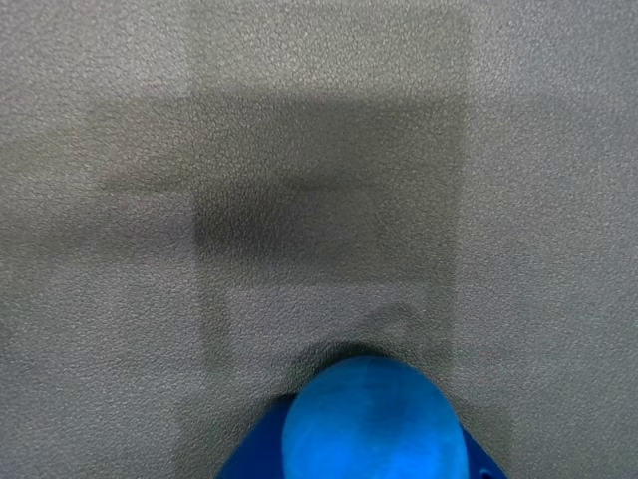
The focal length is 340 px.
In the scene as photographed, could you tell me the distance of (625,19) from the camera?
0.077 m

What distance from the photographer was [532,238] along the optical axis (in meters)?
0.084

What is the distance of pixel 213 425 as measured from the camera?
0.087 m

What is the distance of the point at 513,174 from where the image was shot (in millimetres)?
81

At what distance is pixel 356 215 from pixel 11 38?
8.0cm

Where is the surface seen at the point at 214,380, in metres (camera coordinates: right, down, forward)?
(-0.025, 0.033, 0.085)

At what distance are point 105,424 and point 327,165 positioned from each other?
0.268 ft

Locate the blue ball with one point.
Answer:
(375, 418)

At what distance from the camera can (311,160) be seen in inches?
3.03

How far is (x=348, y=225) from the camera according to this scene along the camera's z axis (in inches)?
3.15

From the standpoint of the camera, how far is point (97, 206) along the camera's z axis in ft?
0.246

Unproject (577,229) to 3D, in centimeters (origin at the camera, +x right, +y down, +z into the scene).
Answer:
(6.4, -0.4, 8.5)

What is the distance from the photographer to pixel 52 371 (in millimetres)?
80

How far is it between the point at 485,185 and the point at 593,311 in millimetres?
46
